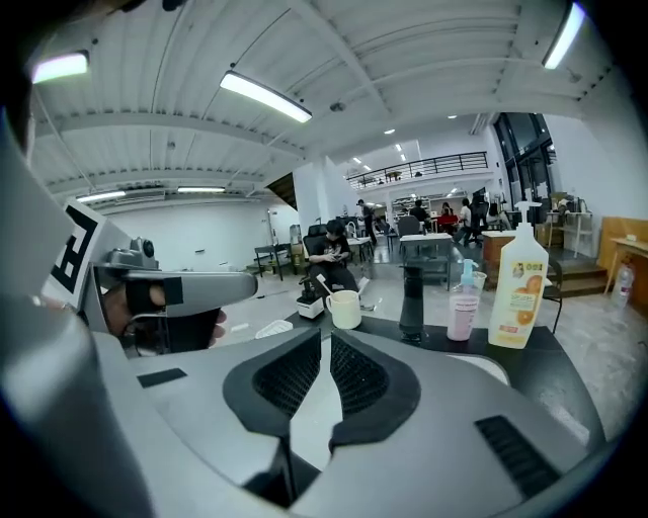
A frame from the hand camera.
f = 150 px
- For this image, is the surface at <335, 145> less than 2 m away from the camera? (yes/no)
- no
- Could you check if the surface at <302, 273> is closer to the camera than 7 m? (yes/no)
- yes
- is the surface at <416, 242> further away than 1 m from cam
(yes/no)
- yes
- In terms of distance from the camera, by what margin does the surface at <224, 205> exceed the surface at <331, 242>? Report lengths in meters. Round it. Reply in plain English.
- 2.5 m behind.
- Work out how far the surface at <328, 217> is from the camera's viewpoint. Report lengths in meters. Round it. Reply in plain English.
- The depth is 3.0 m.
